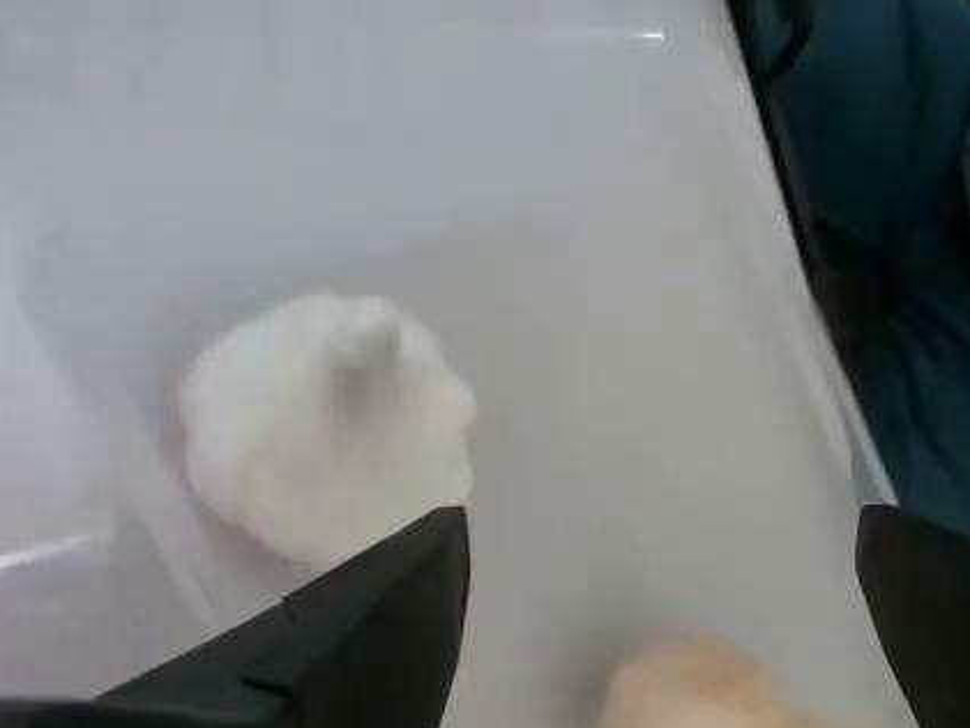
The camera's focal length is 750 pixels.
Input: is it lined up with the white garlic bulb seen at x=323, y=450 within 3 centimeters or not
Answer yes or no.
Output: no
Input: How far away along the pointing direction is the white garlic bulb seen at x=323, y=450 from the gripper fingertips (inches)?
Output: The white garlic bulb seen at x=323, y=450 is 2.3 inches ahead.
